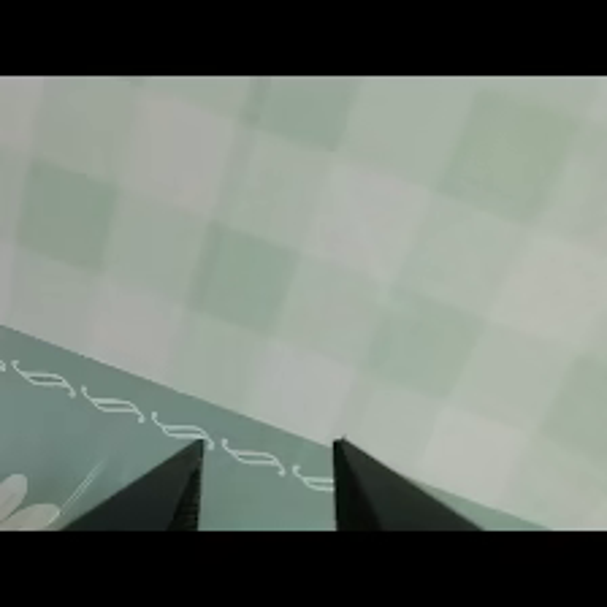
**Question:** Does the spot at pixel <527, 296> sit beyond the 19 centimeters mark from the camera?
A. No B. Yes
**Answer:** B.

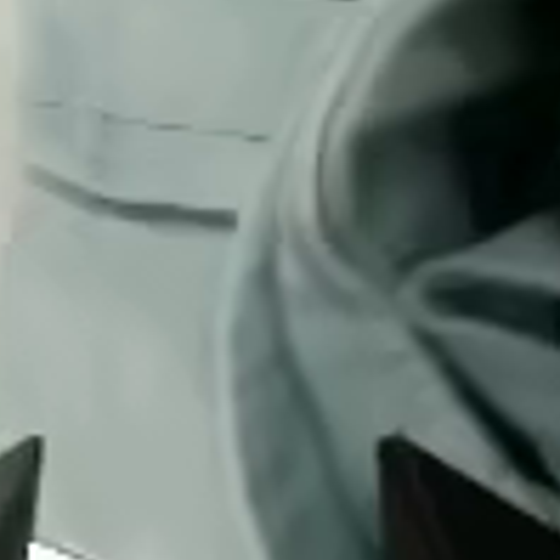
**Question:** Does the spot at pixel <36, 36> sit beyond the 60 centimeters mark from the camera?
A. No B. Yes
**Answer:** A.

